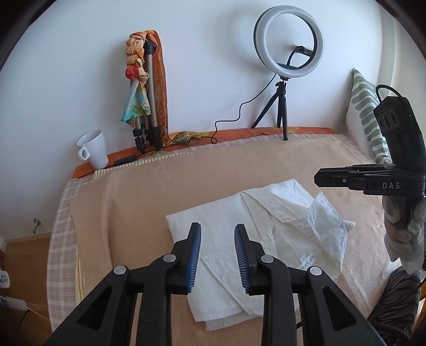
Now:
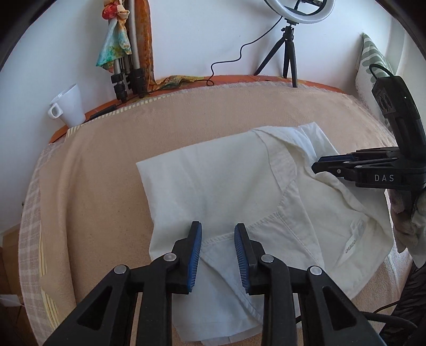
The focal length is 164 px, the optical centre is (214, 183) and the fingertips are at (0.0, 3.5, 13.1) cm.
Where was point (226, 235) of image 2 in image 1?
[225, 253]
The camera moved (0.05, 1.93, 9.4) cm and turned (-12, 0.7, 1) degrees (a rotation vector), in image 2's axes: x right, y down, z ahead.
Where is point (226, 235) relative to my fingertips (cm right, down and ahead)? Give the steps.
In image 1: (225, 253)
Lens distortion: too large to triangulate
Depth ≈ 13.3 cm
Right of the camera ≈ 0.9 cm
Down from the camera ≈ 4.4 cm
From the fingertips = (right, down, depth) - fingertips = (0.9, 4.4, 13.3) - (0.0, 3.5, 13.1) = (0.9, 0.9, 0.2) cm
If I closed now, would that point be between the fingertips? yes
